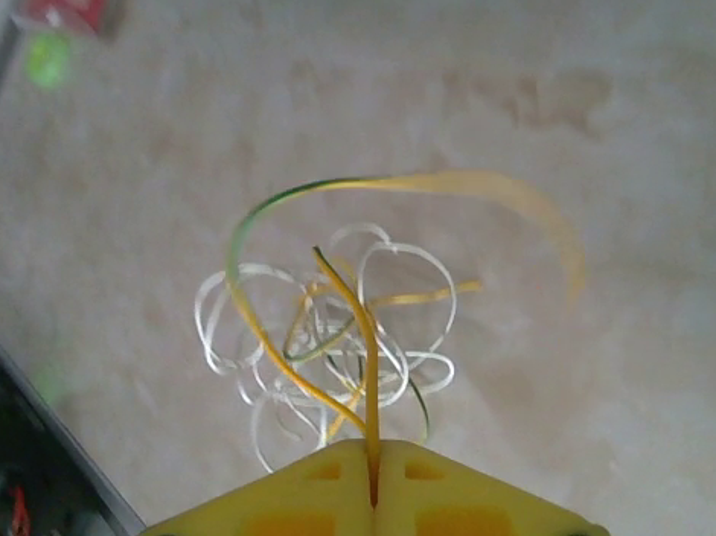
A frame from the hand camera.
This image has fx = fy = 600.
1. Compare the depth of the spot at (605, 52) and the spot at (300, 344); which is closer to the camera?
The spot at (605, 52) sits closer.
2. farther from camera: the spot at (444, 509) or the spot at (517, 110)?
Farther: the spot at (517, 110)
3. Between the spot at (81, 76) and the spot at (113, 398), which is nearer the lens?
The spot at (113, 398) is nearer the lens.
4. Report the point-to-point distance between the spot at (709, 201) and the spot at (113, 398).
They're about 0.331 m apart.
5. Between the spot at (300, 344) and the spot at (517, 110), what's the distance?
That's roughly 0.145 m.
6. How far is the spot at (709, 201) from me, looking through this camera?
Maybe 0.199 m.
